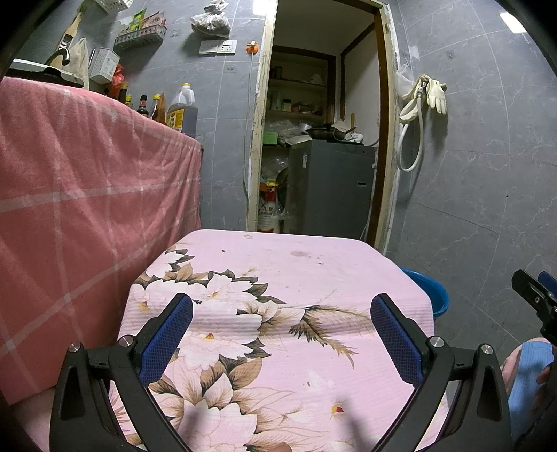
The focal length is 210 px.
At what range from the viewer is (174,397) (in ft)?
0.385

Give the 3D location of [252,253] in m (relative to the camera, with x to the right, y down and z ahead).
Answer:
(-0.052, 0.038, 0.405)

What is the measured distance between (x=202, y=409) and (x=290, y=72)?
8.455 feet

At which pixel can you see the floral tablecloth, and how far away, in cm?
(296, 278), 31.9 cm

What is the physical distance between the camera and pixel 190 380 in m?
0.138

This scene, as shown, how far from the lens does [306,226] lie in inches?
55.02

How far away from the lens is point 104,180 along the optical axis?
0.652 feet

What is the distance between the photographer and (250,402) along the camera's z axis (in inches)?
5.06

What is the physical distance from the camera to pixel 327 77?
6.068ft

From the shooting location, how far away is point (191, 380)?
0.139 metres

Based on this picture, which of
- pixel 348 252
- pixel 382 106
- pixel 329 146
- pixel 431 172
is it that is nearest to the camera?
pixel 348 252

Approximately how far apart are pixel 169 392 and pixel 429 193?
1.161m

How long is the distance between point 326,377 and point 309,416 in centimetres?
4.6

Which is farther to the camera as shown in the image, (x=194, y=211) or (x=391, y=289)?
(x=194, y=211)

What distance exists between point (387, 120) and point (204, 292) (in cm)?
120.3

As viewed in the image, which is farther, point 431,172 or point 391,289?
point 431,172

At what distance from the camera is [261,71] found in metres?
0.754

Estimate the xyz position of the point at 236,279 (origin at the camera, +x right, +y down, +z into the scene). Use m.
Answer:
(-0.062, 0.065, 0.298)
